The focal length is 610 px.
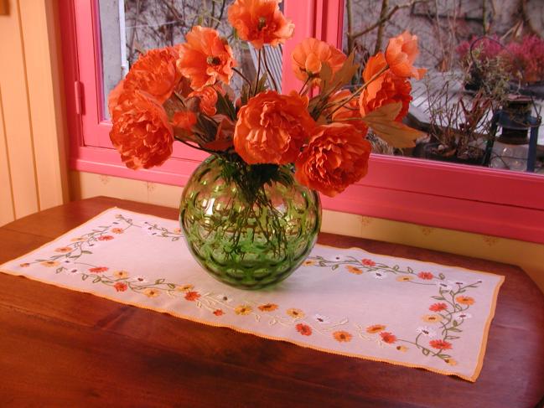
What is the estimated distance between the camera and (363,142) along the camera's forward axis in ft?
3.05

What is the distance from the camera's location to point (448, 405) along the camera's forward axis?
2.82 ft

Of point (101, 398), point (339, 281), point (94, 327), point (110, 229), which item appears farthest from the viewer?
point (110, 229)

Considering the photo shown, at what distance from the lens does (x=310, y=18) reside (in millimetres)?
1417

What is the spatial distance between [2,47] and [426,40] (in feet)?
3.90

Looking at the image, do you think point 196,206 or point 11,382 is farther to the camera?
point 196,206

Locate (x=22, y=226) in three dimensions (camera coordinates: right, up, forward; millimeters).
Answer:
(-598, -54, 1457)

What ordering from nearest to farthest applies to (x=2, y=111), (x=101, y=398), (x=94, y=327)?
(x=101, y=398), (x=94, y=327), (x=2, y=111)

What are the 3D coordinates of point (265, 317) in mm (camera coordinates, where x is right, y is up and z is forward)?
(-12, -200, 1077)

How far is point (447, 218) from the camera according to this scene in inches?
55.3

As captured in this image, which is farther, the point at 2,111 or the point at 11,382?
the point at 2,111

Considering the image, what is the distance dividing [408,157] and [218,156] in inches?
22.1

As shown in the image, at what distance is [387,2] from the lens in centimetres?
141

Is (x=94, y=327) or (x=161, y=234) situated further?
(x=161, y=234)

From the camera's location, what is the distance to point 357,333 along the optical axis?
104 centimetres

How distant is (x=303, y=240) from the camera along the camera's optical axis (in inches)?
44.3

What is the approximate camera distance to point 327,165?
914 mm

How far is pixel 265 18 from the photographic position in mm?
947

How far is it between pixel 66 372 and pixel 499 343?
27.3 inches

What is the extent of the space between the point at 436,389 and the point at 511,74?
77 centimetres

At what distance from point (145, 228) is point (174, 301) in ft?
1.27

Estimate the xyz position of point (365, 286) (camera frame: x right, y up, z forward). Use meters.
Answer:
(0.19, -0.16, 1.21)

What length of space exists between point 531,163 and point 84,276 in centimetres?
99
